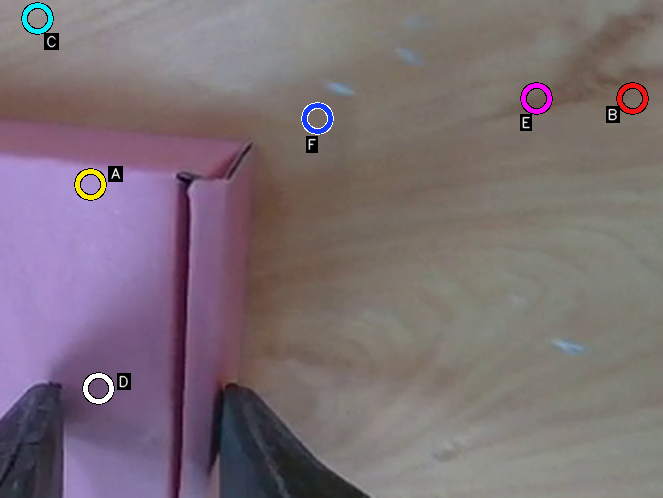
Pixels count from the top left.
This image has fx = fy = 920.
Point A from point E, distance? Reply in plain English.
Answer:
Going straight from point A to point E covers 6.6 centimetres.
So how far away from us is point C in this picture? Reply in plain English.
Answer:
Looking through the camera, point C is about 14.7 centimetres away.
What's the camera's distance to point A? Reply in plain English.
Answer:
Point A lies at roughly 13.1 centimetres from the camera.
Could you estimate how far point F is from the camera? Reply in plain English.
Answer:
The z-distance from the camera to point F is 14.7 centimetres.
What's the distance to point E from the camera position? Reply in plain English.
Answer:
Seen from the camera, point E lies at a depth of 14.2 centimetres.
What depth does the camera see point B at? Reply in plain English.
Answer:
The range from the camera to point B is 14.0 centimetres.
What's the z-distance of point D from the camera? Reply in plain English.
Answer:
The distance between the lens and point D is 14.2 centimetres.
